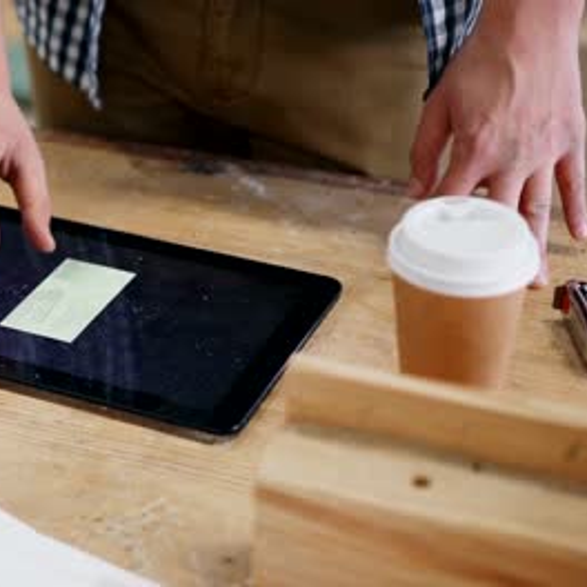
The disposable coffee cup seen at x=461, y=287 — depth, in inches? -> 38.3 inches.
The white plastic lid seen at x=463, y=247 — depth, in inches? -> 38.2 inches.
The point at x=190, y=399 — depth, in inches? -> 45.9 inches.
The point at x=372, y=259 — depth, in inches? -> 52.2 inches.
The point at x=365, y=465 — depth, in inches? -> 37.6 inches.
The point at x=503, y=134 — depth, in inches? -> 49.4 inches.
